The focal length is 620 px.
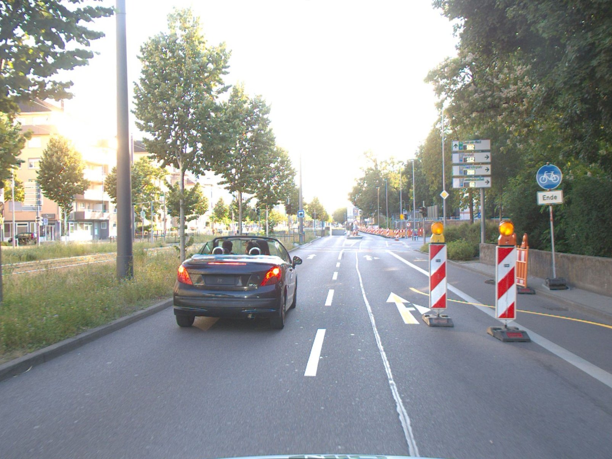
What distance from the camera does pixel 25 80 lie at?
8278 millimetres

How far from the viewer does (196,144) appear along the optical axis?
1757 centimetres

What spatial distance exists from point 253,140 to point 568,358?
72.1 ft

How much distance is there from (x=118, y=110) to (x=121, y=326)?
591cm

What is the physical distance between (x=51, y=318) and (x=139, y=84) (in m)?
12.5

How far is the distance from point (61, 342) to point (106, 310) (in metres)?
2.44

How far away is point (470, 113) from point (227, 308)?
1858 cm

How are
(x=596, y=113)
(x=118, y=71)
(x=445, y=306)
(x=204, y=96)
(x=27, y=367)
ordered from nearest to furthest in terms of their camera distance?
(x=27, y=367), (x=445, y=306), (x=118, y=71), (x=596, y=113), (x=204, y=96)

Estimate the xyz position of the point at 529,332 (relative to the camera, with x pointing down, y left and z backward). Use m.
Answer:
(1.46, -3.31, -9.17)

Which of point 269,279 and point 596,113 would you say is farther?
point 596,113

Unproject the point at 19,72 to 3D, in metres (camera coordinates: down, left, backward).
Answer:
(-1.99, 3.82, -8.23)

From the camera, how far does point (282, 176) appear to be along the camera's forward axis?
3757 cm

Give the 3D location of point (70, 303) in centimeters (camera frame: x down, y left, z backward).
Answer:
(100, 333, -873)

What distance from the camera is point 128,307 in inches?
410

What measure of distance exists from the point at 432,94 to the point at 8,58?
60.8ft

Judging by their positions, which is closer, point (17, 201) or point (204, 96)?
point (204, 96)

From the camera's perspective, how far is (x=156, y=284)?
12.2 m

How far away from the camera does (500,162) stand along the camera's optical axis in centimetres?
3234

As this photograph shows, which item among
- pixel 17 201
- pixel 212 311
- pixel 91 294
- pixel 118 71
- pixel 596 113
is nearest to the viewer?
pixel 212 311

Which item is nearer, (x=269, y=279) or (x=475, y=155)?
(x=269, y=279)

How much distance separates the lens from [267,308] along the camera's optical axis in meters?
8.74

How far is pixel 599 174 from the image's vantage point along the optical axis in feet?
69.1

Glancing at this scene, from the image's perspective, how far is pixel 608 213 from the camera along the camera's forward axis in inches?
667
